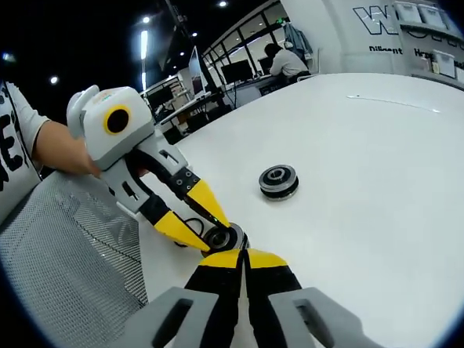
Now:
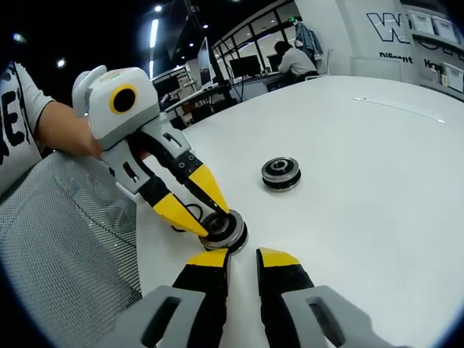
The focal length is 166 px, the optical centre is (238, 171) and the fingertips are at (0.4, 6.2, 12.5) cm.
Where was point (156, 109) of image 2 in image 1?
[150, 126]
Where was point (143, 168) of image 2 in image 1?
[141, 187]
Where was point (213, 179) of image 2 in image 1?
[211, 194]
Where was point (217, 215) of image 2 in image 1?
[218, 229]
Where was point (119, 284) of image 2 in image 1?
[127, 301]
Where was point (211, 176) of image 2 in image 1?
[209, 192]
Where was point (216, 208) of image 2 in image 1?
[216, 222]
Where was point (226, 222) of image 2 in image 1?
[226, 236]
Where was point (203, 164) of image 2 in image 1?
[201, 180]
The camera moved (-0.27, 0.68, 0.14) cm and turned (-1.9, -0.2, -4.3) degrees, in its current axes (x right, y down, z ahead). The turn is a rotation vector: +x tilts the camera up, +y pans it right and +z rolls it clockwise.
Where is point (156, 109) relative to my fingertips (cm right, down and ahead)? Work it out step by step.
In image 1: (150, 126)
Lens distortion: too large to triangulate
Depth ≈ 13.2 cm
Right of the camera ≈ -7.6 cm
Down from the camera ≈ -5.7 cm
From the fingertips = (right, down, depth) - fingertips = (-7.6, -5.7, 13.2) - (0.4, 6.2, 12.5) = (-8.0, -11.9, 0.7) cm
If I closed now, would that point be between the fingertips? no
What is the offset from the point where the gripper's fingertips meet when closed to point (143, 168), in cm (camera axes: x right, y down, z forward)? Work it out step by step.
In image 1: (141, 187)
Lens distortion: too large to triangulate
Depth ≈ 13.3 cm
Right of the camera ≈ -8.7 cm
Down from the camera ≈ -0.3 cm
From the fingertips = (right, down, depth) - fingertips = (-8.7, -0.3, 13.3) - (0.4, 6.2, 12.5) = (-9.1, -6.5, 0.8) cm
If I closed now, would that point be between the fingertips? no
